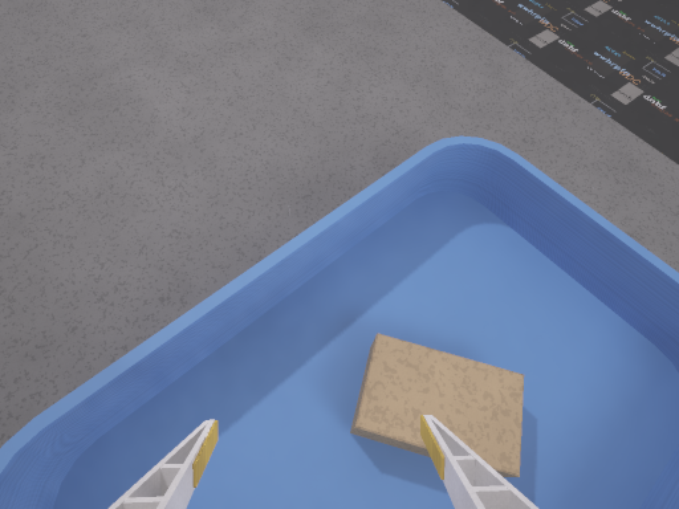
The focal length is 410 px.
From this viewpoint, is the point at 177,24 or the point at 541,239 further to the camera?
the point at 177,24

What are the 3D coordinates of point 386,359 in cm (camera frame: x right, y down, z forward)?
(2.3, 5.1, 19.8)

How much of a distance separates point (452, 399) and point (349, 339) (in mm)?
65

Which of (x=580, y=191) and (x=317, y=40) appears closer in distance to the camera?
(x=580, y=191)

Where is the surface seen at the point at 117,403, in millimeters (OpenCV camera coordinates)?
(-102, 68, 186)

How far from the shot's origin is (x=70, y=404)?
0.531ft

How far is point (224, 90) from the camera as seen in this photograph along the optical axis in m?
0.325

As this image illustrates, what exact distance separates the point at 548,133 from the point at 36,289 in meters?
0.374

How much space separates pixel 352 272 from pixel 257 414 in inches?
3.80

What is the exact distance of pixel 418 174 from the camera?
0.249 meters

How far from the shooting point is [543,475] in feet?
0.666

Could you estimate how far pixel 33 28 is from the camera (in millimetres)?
347

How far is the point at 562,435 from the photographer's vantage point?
0.698 feet

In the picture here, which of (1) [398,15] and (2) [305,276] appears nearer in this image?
(2) [305,276]

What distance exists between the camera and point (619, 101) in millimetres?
1440

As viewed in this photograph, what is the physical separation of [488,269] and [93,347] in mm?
236

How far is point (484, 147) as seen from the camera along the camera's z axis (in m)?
0.247
